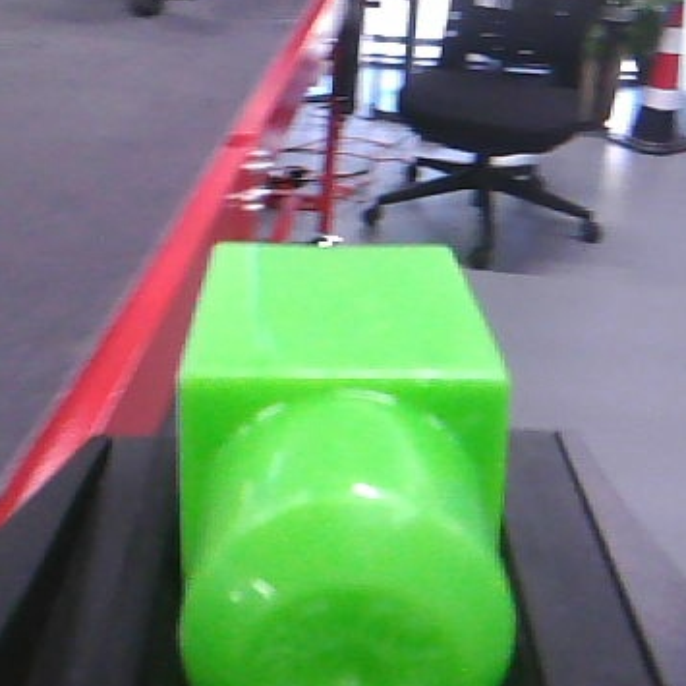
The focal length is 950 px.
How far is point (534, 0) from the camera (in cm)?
255.4
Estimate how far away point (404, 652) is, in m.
0.077
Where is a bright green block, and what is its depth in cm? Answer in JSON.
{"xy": [344, 387], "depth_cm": 8.7}
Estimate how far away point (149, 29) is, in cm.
151.6
